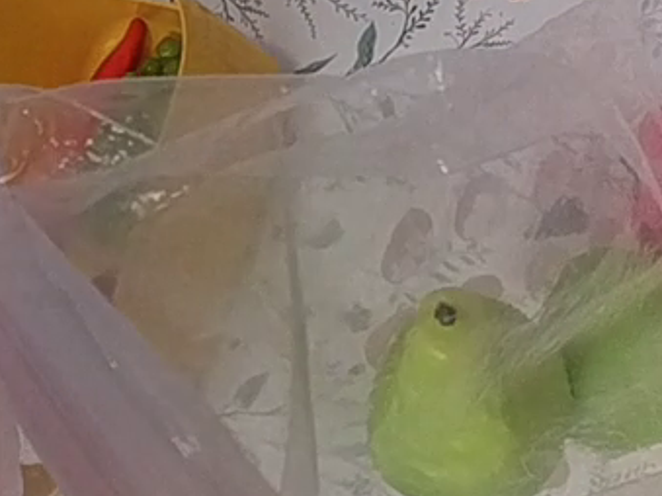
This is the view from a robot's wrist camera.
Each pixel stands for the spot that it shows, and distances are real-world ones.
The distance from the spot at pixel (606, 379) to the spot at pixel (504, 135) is 11.6 cm.
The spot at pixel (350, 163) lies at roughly 30.2 cm from the camera.
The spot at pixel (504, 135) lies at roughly 29.3 cm from the camera.
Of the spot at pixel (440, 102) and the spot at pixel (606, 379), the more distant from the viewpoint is the spot at pixel (440, 102).
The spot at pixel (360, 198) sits 29.8 cm from the camera.
